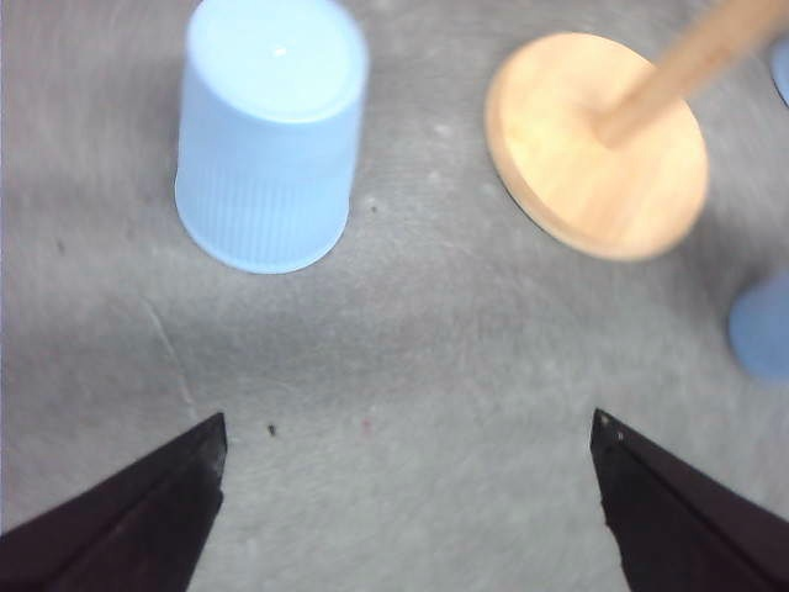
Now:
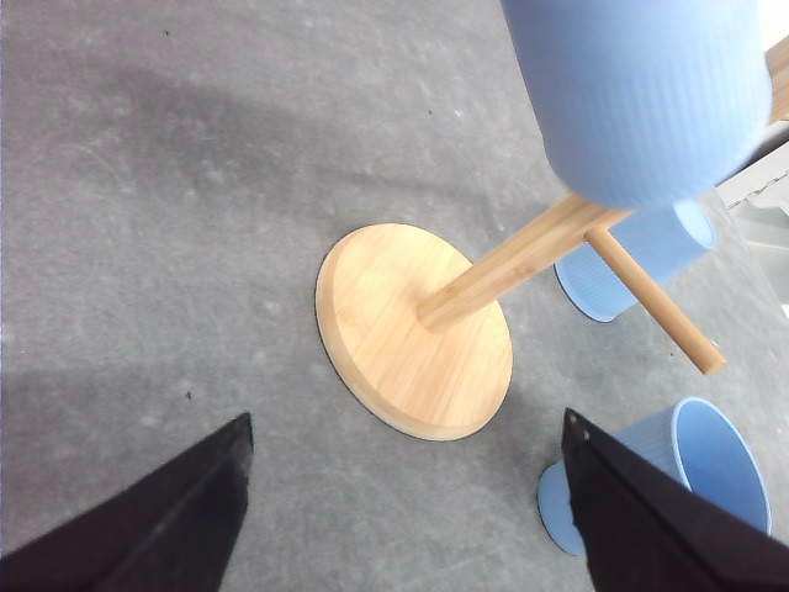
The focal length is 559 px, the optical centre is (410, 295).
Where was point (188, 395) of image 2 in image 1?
[372, 209]
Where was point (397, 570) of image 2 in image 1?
[568, 371]
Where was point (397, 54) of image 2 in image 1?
out of view
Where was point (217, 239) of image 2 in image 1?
[389, 67]
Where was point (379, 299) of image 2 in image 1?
[551, 116]
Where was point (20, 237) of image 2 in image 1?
hidden
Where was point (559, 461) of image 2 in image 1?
[758, 288]
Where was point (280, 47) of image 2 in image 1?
out of view
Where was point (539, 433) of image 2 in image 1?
[736, 259]
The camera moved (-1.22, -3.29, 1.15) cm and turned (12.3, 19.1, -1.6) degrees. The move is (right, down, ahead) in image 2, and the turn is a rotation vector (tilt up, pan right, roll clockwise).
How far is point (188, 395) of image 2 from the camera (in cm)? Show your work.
Same point in image 1: (372, 209)
Lens distortion: small
With the camera's turn undone = (372, 209) rotated by (-12.3, -19.1, 1.6) degrees = (175, 325)
Shift in y = 325 - 395 = -70 px
Pixels from centre = 325 - 295 = 30 px
Depth = (focal length * move down - pixels from centre * move ahead) / shift = (559 * (-3.29) - 30 * 1.15) / (-70) = (-1839.11 - 34.5) / (-70) = -1873.61 / (-70) = 26.8 cm
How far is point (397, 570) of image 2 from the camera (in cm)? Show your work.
Same point in image 1: (568, 371)
Lens distortion: small
With the camera's turn undone = (568, 371) rotated by (-12.3, -19.1, 1.6) degrees = (376, 497)
Shift in y = 497 - 570 = -73 px
Pixels from centre = 497 - 295 = 202 px
Depth = (focal length * move down - pixels from centre * move ahead) / shift = (559 * (-3.29) - 202 * 1.15) / (-73) = (-1839.11 - 232.3) / (-73) = -2071.41 / (-73) = 28.4 cm
